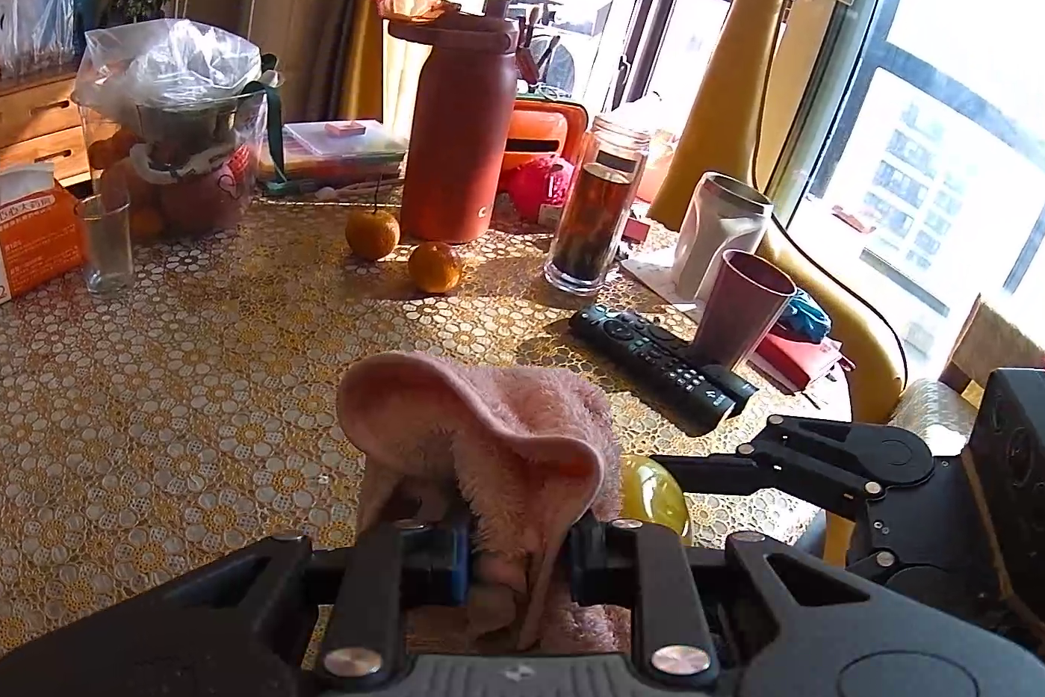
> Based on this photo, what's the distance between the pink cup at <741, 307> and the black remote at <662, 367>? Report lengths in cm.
9.2 cm
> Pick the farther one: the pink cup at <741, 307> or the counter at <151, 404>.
the pink cup
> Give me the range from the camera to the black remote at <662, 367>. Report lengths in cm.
46.0 cm
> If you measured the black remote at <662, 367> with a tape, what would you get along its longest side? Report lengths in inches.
6.4 in
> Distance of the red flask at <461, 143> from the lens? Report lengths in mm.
517 mm
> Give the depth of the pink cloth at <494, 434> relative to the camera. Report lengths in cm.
12.3 cm
